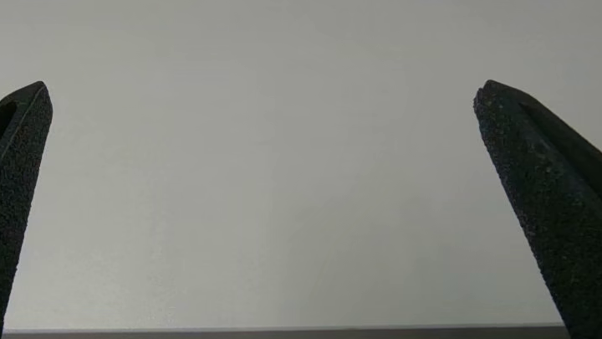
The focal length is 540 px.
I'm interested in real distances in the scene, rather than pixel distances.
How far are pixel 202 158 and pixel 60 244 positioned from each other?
81mm

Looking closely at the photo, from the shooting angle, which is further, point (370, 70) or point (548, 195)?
point (370, 70)

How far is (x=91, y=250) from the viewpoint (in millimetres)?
241

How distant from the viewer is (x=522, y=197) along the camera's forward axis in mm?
111

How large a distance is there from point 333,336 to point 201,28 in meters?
0.215

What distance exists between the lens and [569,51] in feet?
1.136

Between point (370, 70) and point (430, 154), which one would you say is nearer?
point (430, 154)

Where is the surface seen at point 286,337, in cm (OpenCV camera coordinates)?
(-0.7, 6.8, 22.8)

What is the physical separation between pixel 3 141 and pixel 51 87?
241mm

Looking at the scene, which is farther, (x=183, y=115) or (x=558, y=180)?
(x=183, y=115)

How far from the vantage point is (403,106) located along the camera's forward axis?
31.0 cm

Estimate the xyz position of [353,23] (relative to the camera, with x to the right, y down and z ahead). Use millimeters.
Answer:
(34, -97, 358)

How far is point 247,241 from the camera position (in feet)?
0.820

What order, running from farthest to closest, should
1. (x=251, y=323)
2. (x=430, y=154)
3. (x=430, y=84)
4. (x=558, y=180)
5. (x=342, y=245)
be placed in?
(x=430, y=84)
(x=430, y=154)
(x=342, y=245)
(x=251, y=323)
(x=558, y=180)

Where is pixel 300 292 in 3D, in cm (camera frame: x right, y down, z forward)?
(-0.1, 5.1, 23.6)

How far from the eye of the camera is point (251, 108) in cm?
30.4

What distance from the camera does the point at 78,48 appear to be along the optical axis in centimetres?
33.2

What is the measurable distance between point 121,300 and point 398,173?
14.5 centimetres

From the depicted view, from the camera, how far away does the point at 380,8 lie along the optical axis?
0.368 metres

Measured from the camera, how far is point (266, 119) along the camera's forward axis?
0.298m

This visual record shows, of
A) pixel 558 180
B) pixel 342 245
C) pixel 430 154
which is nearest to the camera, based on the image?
pixel 558 180

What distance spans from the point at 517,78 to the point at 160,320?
240 millimetres

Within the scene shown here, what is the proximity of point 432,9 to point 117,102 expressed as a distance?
218 mm
